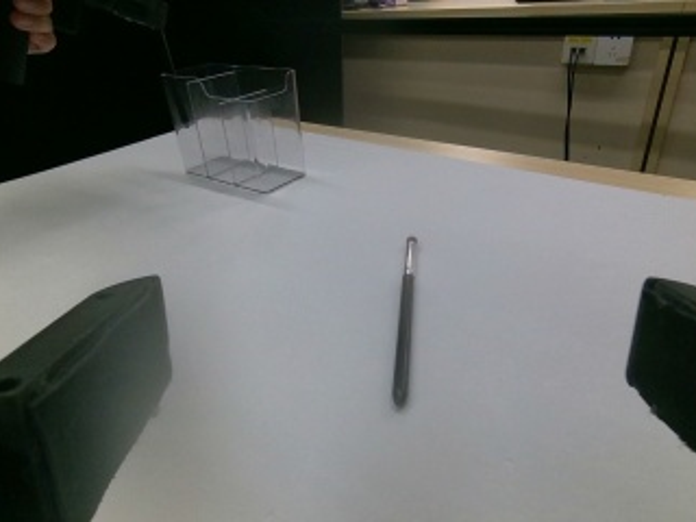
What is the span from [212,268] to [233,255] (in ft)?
0.067

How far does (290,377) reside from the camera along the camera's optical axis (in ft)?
0.768

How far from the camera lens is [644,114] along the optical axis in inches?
51.36

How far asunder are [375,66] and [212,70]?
1.344m

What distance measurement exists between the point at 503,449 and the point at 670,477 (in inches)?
2.36

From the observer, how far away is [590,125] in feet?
4.569

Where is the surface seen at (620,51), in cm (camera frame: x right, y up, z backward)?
(73.5, 56.6, -125.3)

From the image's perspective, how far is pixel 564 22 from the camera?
0.996m

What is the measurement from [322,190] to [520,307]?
227 mm

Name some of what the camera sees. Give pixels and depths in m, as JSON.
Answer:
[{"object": "wall socket", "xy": [594, 48], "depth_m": 1.282}]

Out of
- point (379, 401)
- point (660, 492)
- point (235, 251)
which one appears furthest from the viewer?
point (235, 251)

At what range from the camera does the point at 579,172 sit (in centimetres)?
48.2

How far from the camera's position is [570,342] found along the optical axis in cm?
23.9

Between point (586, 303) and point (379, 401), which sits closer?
point (379, 401)

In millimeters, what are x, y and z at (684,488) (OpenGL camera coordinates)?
(122, -83, -169)

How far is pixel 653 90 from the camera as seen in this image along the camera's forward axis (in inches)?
49.89

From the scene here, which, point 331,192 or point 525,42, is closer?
point 331,192

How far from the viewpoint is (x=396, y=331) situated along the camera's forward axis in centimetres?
25.8
